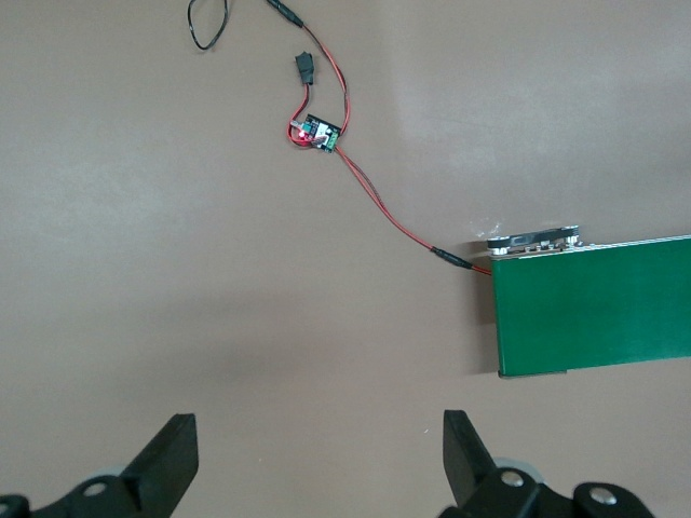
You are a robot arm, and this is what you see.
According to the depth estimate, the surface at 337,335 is 0.60m from the camera.
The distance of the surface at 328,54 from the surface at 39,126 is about 0.41m.
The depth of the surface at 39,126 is 0.57m.
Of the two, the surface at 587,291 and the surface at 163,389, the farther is the surface at 163,389.
